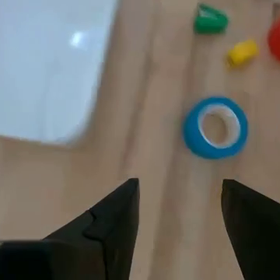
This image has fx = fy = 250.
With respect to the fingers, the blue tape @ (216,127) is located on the right.
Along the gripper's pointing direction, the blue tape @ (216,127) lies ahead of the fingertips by 17cm.
